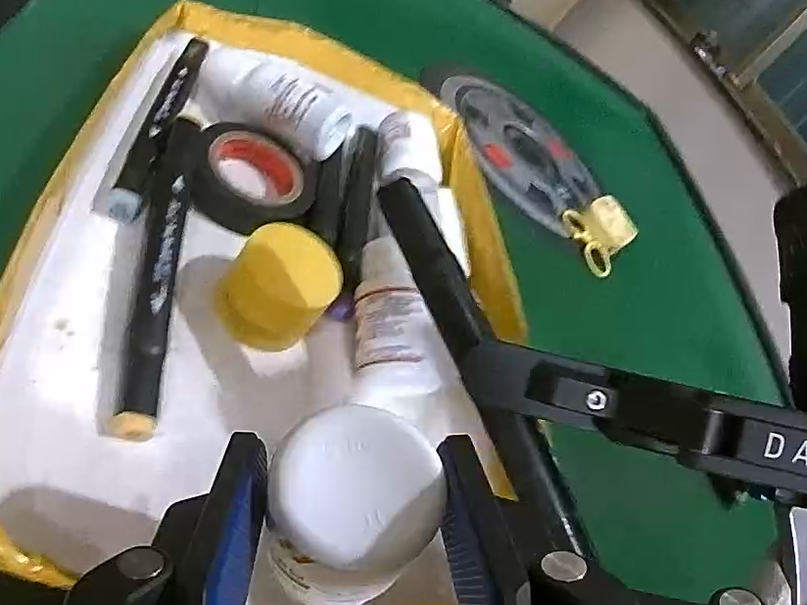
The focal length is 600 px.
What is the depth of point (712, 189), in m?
1.445
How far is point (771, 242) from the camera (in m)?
1.248
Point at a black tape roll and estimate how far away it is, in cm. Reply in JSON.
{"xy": [256, 176], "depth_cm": 28.3}
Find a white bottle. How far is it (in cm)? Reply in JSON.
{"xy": [354, 494], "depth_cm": 10.3}
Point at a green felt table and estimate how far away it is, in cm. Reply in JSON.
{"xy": [633, 323], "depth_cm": 43.0}
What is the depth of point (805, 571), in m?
0.129
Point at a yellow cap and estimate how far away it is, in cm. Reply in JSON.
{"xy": [280, 284], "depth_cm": 21.5}
